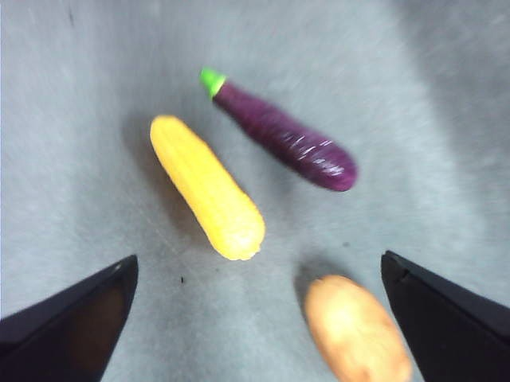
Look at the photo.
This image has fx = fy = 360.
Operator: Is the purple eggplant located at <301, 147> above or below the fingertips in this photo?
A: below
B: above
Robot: B: above
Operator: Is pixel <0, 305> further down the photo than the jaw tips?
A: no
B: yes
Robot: B: yes
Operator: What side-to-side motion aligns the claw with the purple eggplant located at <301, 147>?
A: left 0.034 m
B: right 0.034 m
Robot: B: right 0.034 m
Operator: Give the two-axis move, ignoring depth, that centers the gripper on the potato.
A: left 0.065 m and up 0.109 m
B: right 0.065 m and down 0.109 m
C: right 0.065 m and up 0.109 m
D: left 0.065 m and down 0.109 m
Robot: B: right 0.065 m and down 0.109 m
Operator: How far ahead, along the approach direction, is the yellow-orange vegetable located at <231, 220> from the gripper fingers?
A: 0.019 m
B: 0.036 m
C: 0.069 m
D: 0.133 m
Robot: D: 0.133 m
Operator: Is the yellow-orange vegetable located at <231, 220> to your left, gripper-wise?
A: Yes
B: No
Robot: A: Yes
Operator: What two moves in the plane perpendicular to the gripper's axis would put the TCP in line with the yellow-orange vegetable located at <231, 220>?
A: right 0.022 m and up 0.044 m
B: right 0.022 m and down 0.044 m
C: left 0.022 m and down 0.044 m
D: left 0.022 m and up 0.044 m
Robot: C: left 0.022 m and down 0.044 m
